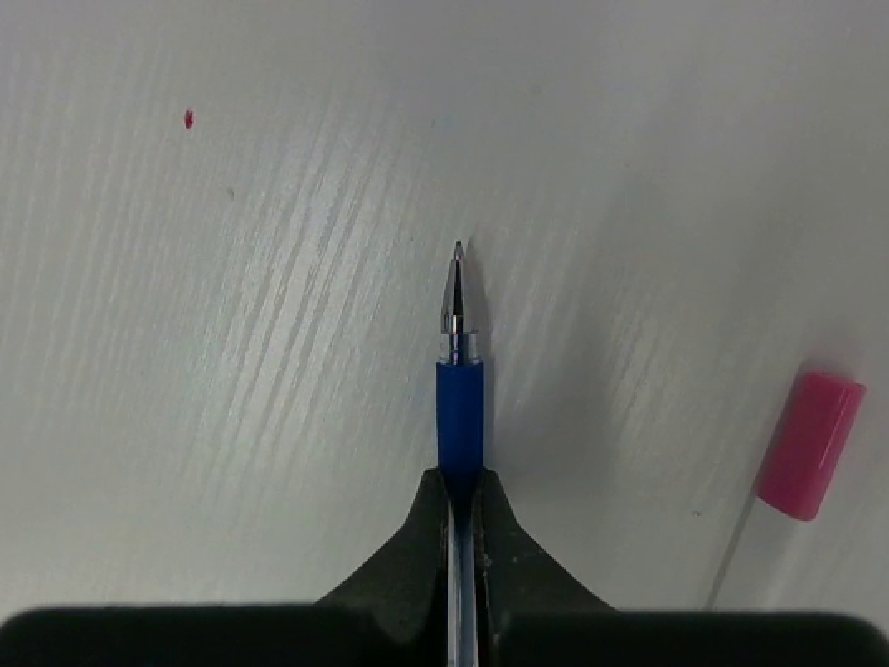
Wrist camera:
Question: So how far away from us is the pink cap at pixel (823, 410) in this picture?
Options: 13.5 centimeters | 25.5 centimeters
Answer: 13.5 centimeters

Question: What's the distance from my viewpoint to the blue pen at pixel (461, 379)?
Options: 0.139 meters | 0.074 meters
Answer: 0.139 meters

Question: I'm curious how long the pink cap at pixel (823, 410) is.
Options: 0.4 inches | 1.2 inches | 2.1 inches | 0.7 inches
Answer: 1.2 inches

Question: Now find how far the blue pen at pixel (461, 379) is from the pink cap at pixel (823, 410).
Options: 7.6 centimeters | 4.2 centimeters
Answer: 7.6 centimeters

